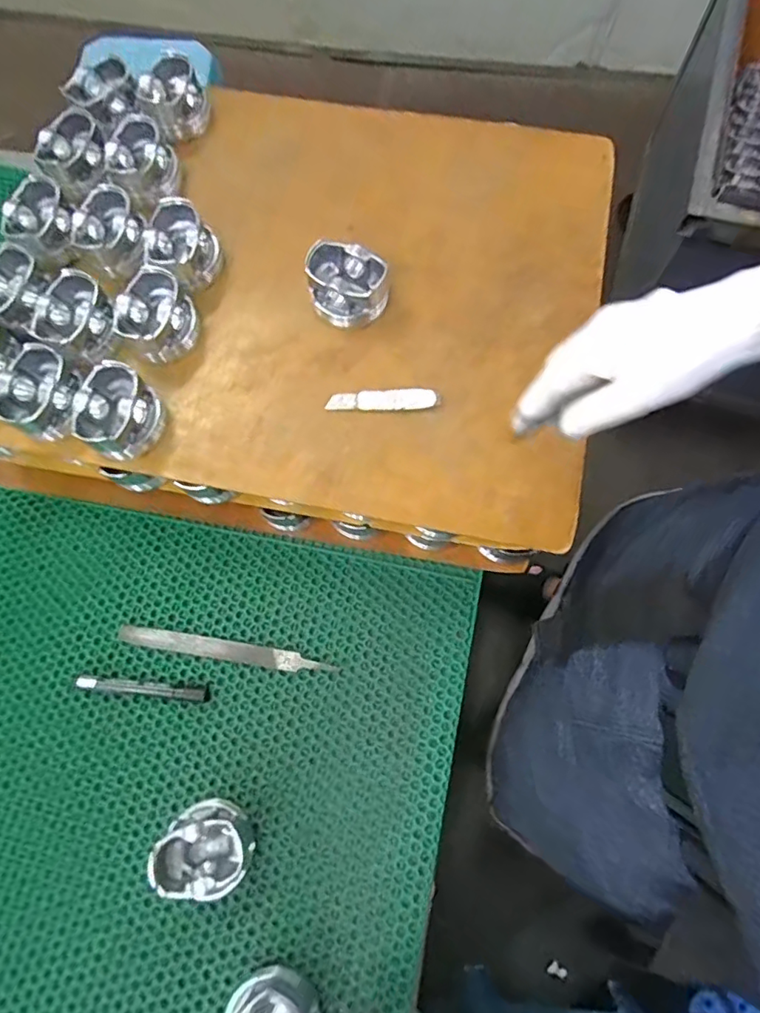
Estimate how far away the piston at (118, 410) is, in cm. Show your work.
Opposite edges: (79, 387), (159, 440)
True size across the view ≈ 9.2 cm
Size in the image = √((159 - 79)² + (440 - 387)²) = 96 px
Focal length ≈ 550 px
Distance = focal length × true size / size in the image = 550 × 9.2 / 96 = 52.7 cm
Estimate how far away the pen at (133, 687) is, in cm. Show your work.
Opposite edges: (74, 683), (210, 695)
True size across the view ≈ 14.2 cm
Size in the image = √((210 - 74)² + (695 - 683)²) = 137 px
Distance = focal length × true size / size in the image = 550 × 14.2 / 137 = 57.0 cm
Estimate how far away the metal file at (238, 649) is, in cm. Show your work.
Opposite edges: (118, 633), (338, 670)
True size across the view ≈ 23.8 cm
Size in the image = √((338 - 118)² + (670 - 633)²) = 223 px
Distance = focal length × true size / size in the image = 550 × 23.8 / 223 = 58.7 cm
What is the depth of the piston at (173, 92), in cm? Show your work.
Opposite edges: (143, 73), (200, 136)
True size across the view ≈ 10.1 cm
Size in the image = √((200 - 143)² + (136 - 73)²) = 85 px
Distance = focal length × true size / size in the image = 550 × 10.1 / 85 = 65.4 cm
